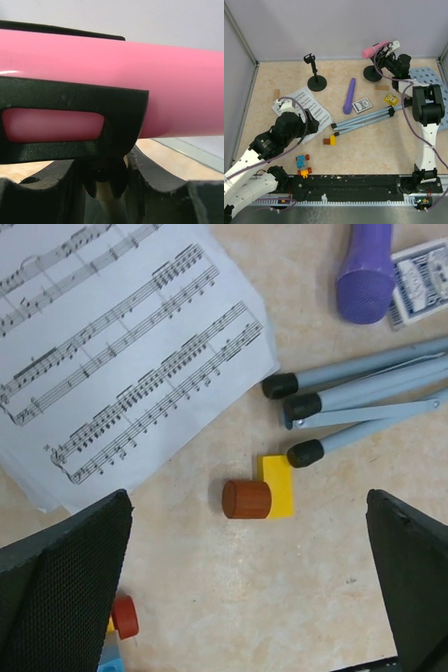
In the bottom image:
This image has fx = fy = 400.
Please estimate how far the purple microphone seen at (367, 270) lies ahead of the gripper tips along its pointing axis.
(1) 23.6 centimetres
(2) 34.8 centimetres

1

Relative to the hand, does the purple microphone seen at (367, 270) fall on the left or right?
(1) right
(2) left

1

